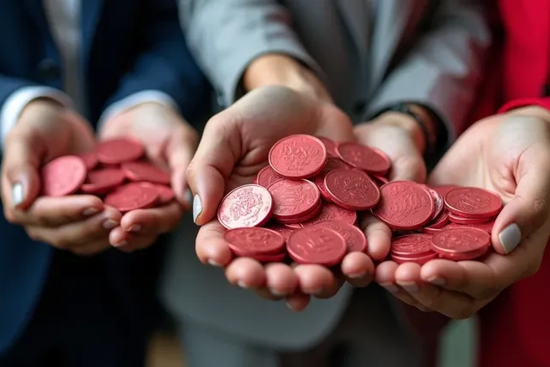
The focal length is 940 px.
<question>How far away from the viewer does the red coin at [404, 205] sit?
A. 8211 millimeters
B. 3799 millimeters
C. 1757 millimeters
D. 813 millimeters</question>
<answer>D. 813 millimeters</answer>
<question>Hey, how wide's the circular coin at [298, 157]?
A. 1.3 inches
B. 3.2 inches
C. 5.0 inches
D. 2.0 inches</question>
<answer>D. 2.0 inches</answer>
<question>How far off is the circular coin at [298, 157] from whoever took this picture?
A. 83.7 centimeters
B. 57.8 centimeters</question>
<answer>A. 83.7 centimeters</answer>
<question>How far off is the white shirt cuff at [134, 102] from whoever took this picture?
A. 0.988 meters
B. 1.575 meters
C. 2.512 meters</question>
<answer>A. 0.988 meters</answer>
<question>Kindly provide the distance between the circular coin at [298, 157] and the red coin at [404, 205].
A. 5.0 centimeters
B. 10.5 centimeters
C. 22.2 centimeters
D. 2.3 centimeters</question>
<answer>B. 10.5 centimeters</answer>
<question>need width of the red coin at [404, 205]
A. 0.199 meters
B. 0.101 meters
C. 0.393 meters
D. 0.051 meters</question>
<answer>D. 0.051 meters</answer>
